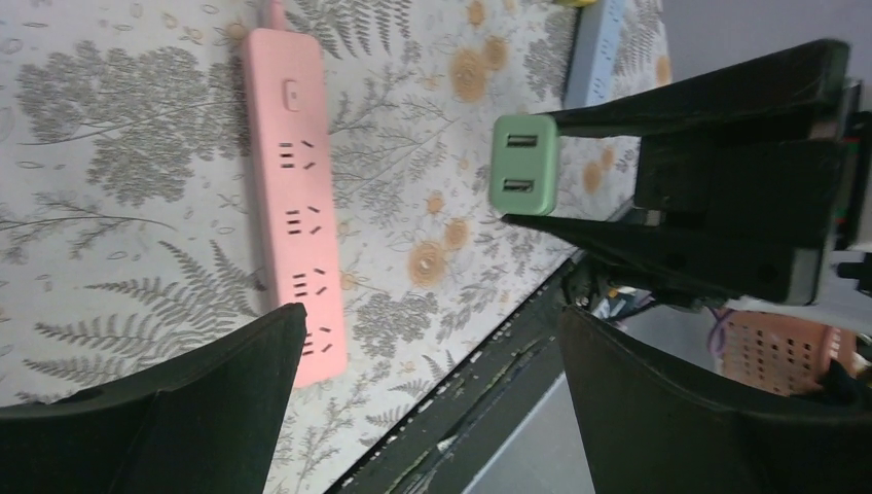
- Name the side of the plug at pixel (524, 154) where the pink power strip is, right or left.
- left
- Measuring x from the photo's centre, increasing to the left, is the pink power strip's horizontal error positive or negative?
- positive
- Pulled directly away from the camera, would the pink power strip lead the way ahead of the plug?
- yes
